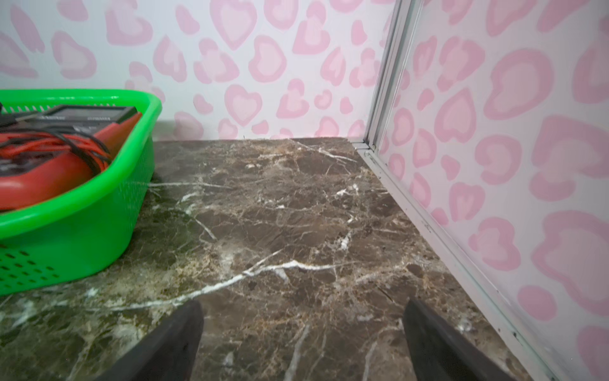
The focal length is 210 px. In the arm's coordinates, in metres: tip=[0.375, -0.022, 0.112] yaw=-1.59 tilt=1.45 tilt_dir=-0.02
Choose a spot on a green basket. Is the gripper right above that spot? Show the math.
Green basket: pixel (64, 237)
Where the gripper would land: below the image
Error right in the image ~ -0.176 m
Error up in the image ~ 0.060 m
Image right, in the arm's axes = (cos(yaw), sin(yaw)) = (cos(-1.59), sin(-1.59)) = (-0.019, -1.000)
Image up, in the arm's axes = (-sin(yaw), cos(yaw)) = (1.000, -0.019)
Move = error right * image right + error up * image up = -0.176 * (-0.019, -1.000) + 0.060 * (1.000, -0.019) = (0.063, 0.175) m
Goal = tip + move = (0.375, -0.022) + (0.063, 0.175) = (0.438, 0.153) m
Distance to move = sqrt(0.063**2 + 0.175**2) = 0.186 m
Lined up (within 0.02 m)? 0.186 >= 0.02, so no
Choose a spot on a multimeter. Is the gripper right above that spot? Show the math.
Multimeter: pixel (102, 131)
Where the gripper would land: below the image
Error right in the image ~ -0.196 m
Error up in the image ~ 0.146 m
Image right, in the arm's axes = (cos(yaw), sin(yaw)) = (cos(-1.59), sin(-1.59)) = (-0.019, -1.000)
Image up, in the arm's axes = (-sin(yaw), cos(yaw)) = (1.000, -0.019)
Move = error right * image right + error up * image up = -0.196 * (-0.019, -1.000) + 0.146 * (1.000, -0.019) = (0.150, 0.193) m
Goal = tip + move = (0.375, -0.022) + (0.150, 0.193) = (0.525, 0.171) m
Distance to move = sqrt(0.150**2 + 0.193**2) = 0.244 m
Lined up (within 0.02 m)? 0.244 >= 0.02, so no
